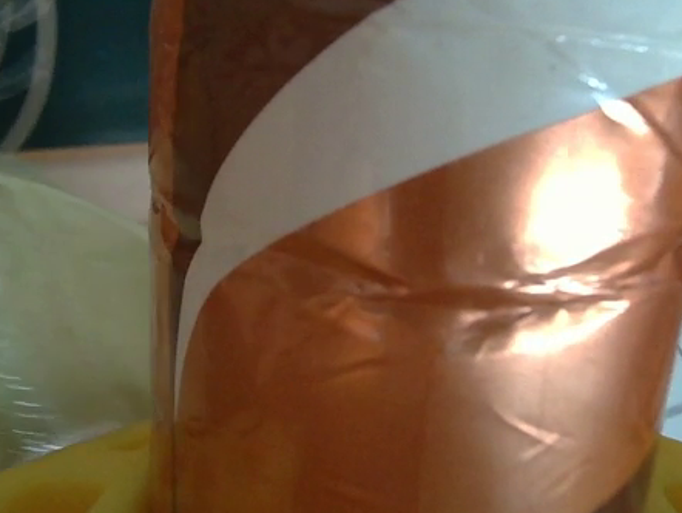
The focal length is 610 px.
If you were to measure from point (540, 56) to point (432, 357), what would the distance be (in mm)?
30

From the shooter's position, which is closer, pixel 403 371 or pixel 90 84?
pixel 403 371

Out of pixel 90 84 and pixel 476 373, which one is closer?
pixel 476 373

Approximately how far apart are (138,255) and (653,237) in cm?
19.9

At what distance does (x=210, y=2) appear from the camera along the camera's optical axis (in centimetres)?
6.0

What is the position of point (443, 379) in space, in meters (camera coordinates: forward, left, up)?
(0.057, -0.010, -0.011)

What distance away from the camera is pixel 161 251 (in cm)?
6.8

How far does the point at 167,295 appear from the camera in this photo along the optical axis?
67 millimetres

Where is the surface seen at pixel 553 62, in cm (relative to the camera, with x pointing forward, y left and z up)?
(5.5, -2.0, 1.8)

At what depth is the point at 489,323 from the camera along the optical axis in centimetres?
5.7

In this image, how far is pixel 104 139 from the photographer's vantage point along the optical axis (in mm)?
478

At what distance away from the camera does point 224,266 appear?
0.062m

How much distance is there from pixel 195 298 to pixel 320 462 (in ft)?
0.068

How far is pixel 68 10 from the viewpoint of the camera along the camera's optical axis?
38.2 centimetres

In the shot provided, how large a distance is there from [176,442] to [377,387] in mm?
25

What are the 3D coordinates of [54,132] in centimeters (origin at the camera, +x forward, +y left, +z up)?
(45.6, 21.2, 9.2)

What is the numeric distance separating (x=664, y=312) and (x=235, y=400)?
0.045 metres

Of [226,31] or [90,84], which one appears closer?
[226,31]

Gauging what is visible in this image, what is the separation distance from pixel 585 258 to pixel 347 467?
30mm

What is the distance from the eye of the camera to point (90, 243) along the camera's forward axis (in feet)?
0.733

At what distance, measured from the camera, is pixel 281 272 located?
60 mm
